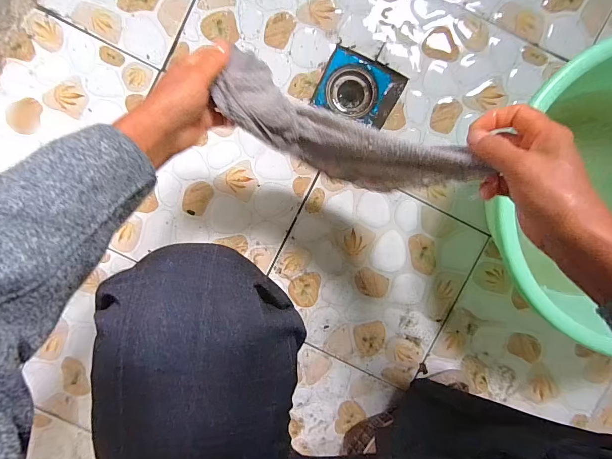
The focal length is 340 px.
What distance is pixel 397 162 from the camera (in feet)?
1.097

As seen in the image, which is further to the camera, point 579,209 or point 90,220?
point 90,220

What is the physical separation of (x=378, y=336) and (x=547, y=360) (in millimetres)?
290

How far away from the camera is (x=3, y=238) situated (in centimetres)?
23.5

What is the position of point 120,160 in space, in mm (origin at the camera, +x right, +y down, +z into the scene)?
(-148, -55, 279)

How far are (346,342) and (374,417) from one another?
0.128 metres

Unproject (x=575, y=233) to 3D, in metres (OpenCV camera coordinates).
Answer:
(0.184, 0.003, 0.228)

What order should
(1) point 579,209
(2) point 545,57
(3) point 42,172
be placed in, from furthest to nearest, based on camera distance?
(2) point 545,57, (3) point 42,172, (1) point 579,209

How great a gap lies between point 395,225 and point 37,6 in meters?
0.676

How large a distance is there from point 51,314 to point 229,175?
13.72 inches

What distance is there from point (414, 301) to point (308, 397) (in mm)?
246

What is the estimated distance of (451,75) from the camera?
1.822ft

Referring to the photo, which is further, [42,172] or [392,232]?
[392,232]

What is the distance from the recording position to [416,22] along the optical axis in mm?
546

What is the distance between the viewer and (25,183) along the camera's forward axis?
9.79 inches

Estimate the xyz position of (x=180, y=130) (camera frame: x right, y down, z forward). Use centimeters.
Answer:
(-11.5, -9.1, 31.6)

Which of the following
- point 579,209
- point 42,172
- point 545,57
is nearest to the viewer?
point 579,209

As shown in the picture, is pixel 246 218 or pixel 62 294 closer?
pixel 62 294

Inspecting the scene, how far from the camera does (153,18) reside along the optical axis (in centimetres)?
55.3

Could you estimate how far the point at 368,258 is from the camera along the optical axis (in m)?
0.580

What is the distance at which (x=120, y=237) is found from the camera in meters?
0.579

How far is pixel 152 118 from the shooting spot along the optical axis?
0.292 metres

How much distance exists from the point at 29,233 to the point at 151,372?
14.3 centimetres
